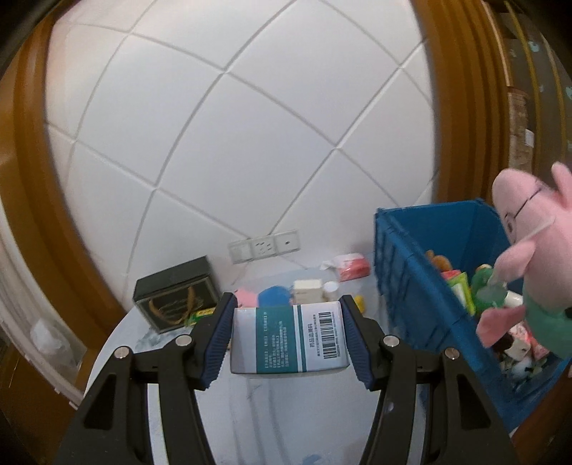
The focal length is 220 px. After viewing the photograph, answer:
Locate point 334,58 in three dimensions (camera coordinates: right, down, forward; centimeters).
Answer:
(15.3, -57.5, 49.5)

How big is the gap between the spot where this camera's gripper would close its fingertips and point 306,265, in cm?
73.0

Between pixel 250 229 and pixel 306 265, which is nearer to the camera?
pixel 250 229

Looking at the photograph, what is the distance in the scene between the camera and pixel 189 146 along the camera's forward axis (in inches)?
22.83

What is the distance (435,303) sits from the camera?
27.9 cm

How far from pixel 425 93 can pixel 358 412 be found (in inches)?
41.01

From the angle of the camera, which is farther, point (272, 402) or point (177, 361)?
point (272, 402)

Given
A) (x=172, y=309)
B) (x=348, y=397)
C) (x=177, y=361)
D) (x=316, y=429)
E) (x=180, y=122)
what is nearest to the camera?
(x=177, y=361)

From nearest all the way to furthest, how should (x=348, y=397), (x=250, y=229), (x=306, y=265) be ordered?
(x=348, y=397)
(x=250, y=229)
(x=306, y=265)

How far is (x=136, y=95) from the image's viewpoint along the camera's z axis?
454 mm

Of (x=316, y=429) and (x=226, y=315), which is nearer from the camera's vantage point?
(x=226, y=315)

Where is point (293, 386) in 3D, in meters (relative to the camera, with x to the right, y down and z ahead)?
(0.021, 0.358, 0.464)

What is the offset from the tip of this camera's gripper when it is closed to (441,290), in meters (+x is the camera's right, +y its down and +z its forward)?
(0.252, 0.043, 0.153)

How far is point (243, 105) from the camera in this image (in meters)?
0.549

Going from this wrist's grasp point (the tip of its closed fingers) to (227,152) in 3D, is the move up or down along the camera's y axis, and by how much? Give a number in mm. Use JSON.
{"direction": "up", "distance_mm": 305}

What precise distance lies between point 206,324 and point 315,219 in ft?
2.297

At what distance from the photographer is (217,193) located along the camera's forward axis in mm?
670

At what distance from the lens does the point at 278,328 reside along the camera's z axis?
0.337ft

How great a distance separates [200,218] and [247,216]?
0.531 ft

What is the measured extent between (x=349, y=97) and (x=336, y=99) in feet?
0.148

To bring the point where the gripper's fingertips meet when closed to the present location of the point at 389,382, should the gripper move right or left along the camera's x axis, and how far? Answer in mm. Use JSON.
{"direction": "right", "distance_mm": 34}

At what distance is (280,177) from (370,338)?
64.7 cm

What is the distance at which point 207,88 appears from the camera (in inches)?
19.72

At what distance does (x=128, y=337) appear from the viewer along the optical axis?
0.631 meters

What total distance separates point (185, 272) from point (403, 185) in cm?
84.6

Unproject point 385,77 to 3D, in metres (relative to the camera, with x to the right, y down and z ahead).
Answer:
(0.345, -0.564, 0.535)

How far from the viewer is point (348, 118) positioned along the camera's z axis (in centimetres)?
60.7
